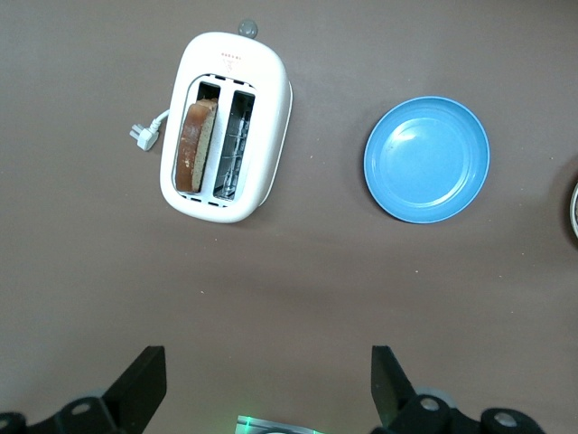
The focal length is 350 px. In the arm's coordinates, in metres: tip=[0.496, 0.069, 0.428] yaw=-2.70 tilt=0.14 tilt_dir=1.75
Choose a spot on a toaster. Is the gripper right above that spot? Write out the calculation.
Toaster: at (229, 68)
Where the gripper would land: (294, 201)
Error right in the image ≈ -0.066 m
Error up in the image ≈ 0.181 m
Image right, in the arm's axes = (cos(yaw), sin(yaw)) = (cos(-2.70), sin(-2.70)) = (-0.904, -0.427)
Image up, in the arm's axes = (-sin(yaw), cos(yaw)) = (0.427, -0.904)
Move = error right × image right + error up × image up = -0.066 × (-0.904, -0.427) + 0.181 × (0.427, -0.904) = (0.137, -0.135) m
Target = tip + move = (0.496, 0.069) + (0.137, -0.135) = (0.633, -0.066) m
Distance to move = √(0.137² + (-0.135)²) = 0.192 m
Lined up (within 0.02 m)? 0.192 ≥ 0.02, so no
